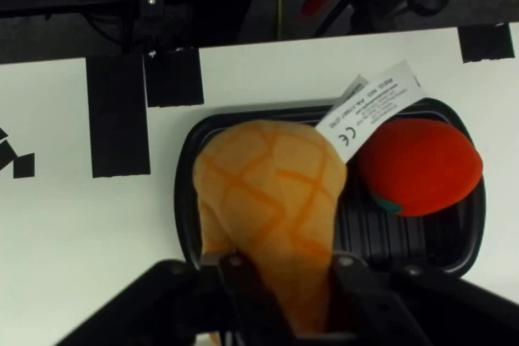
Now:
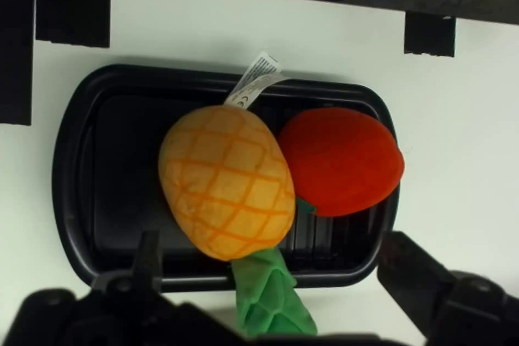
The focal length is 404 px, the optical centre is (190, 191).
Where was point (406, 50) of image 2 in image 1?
[464, 60]
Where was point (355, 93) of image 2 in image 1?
[423, 105]
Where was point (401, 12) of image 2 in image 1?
[453, 28]
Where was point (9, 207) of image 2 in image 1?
[140, 241]
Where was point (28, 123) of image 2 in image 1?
[148, 172]
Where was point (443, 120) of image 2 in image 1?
[516, 116]
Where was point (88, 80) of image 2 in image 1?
[193, 131]
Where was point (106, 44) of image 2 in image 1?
[201, 101]
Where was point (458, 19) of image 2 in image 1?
[511, 24]
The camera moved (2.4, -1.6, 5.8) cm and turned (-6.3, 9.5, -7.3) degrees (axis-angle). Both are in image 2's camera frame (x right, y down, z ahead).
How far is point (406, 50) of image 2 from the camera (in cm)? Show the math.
Same point in image 1: (464, 60)
Lens distortion: small
Without the rotation = (464, 60) rotated by (6.3, -9.5, 7.3) degrees = (399, 54)
Shift in x = 399 - 406 = -7 px, too small to triangulate
Depth ≈ 34.2 cm
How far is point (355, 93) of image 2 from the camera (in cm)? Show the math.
Same point in image 1: (423, 105)
Lens distortion: small
Without the rotation = (423, 105) rotated by (6.3, -9.5, 7.3) degrees = (356, 91)
Shift in y = 91 - 93 = -2 px, too small to triangulate
Depth ≈ 30.2 cm
